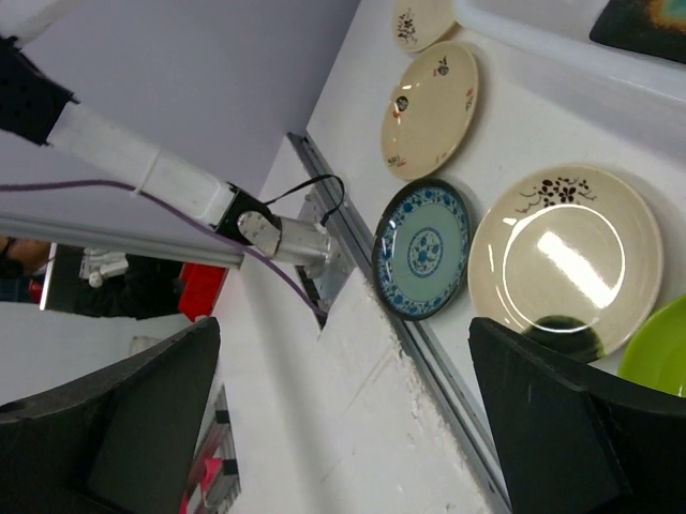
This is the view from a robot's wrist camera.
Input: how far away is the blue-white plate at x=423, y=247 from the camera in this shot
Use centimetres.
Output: about 44 centimeters
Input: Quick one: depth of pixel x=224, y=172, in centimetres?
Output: about 83 centimeters
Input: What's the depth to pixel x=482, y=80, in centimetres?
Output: about 41 centimeters
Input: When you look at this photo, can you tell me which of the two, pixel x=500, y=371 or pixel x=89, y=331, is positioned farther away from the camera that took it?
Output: pixel x=89, y=331
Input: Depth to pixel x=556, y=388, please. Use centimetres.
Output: about 9 centimeters
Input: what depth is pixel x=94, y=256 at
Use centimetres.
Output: about 142 centimeters
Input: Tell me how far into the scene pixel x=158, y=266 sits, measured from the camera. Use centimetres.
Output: about 154 centimeters
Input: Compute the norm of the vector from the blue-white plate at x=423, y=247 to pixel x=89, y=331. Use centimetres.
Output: about 237 centimeters
